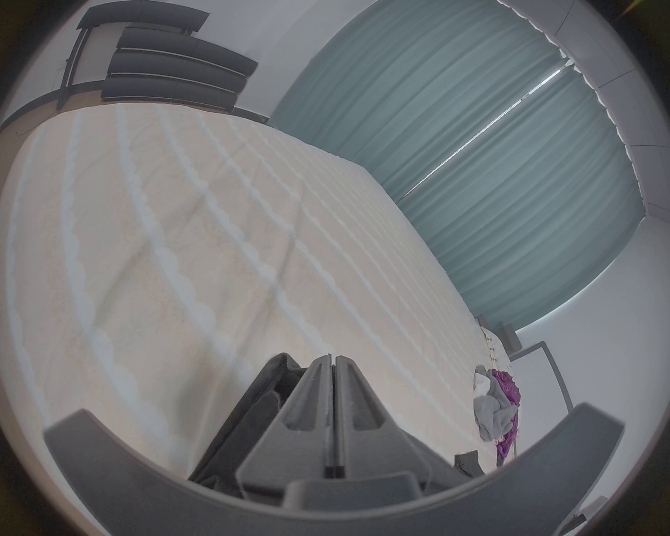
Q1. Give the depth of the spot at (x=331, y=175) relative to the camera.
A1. 52.2 centimetres

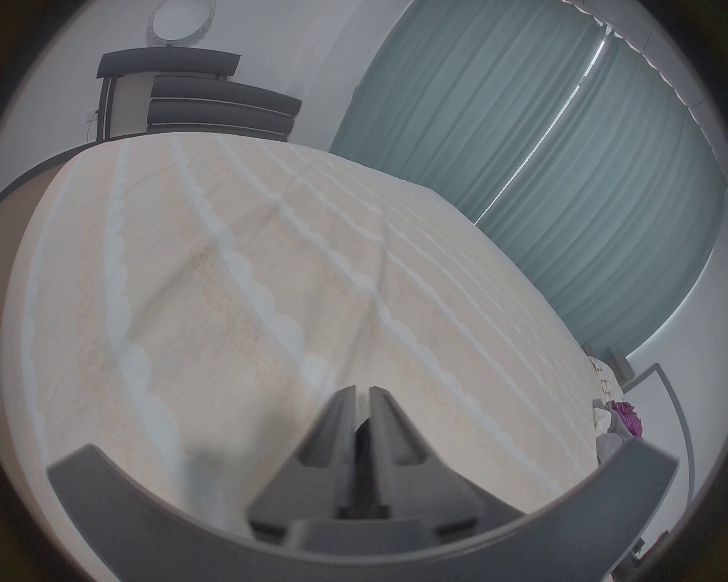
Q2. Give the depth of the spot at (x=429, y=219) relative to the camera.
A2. 44.9 centimetres

